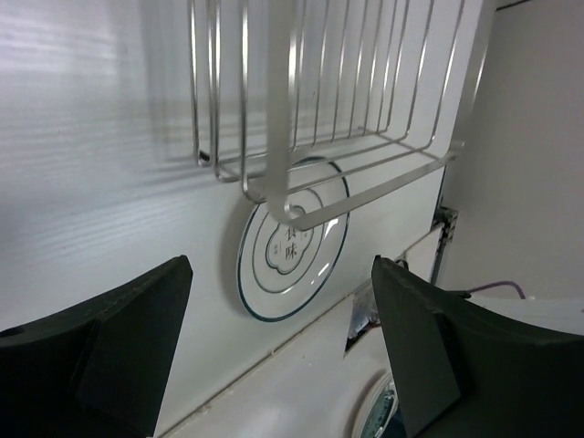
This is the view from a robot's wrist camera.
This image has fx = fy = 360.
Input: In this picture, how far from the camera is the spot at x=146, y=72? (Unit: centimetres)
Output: About 21.5 centimetres.
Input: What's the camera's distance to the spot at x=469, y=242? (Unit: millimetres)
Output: I'd estimate 973 millimetres.
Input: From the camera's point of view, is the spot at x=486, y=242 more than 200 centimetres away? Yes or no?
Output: No.
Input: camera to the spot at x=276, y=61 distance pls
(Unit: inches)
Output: Around 6.1 inches.
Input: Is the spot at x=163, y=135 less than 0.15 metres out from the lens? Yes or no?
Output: No.
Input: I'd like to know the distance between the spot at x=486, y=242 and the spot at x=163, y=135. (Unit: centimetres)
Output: Straight line: 93.3 centimetres.
